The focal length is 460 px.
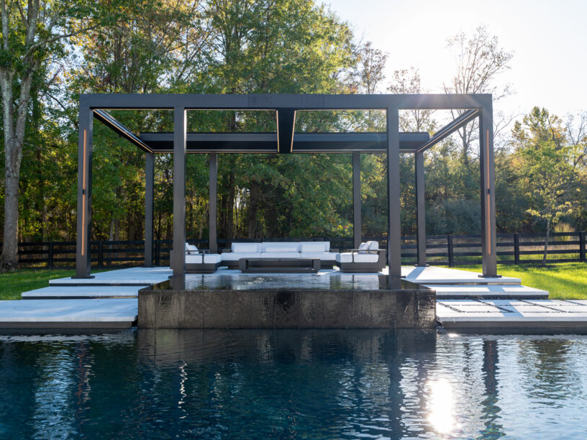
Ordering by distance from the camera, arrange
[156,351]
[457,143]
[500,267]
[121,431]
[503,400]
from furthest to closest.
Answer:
[457,143], [500,267], [156,351], [503,400], [121,431]

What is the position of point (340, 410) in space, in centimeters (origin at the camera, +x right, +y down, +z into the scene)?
(33, 135, 329)

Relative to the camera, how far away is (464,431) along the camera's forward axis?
2.95 metres

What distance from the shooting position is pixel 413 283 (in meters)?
7.07

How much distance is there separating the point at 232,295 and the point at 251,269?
15.2 ft

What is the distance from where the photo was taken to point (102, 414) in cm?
321

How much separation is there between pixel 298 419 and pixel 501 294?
567 cm

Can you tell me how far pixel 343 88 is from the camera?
69.9ft

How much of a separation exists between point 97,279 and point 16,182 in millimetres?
9165

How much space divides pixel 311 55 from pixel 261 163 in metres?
4.93

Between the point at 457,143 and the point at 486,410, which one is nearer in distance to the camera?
the point at 486,410

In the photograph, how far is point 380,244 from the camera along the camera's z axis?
20.7m

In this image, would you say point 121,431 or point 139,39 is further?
point 139,39

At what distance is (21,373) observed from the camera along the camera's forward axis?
162 inches

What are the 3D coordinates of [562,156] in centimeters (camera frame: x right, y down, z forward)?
(892, -211, 1544)

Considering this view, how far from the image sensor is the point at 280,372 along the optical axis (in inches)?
163

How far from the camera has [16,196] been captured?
52.2 ft

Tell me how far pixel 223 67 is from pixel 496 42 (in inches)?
562

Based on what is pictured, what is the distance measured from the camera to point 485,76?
76.8ft

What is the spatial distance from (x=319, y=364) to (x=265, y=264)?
6.34m

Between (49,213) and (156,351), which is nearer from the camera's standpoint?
(156,351)

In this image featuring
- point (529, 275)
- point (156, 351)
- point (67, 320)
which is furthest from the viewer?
point (529, 275)

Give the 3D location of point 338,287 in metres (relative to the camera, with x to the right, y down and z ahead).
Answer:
(0.66, 0.99, 6.81)
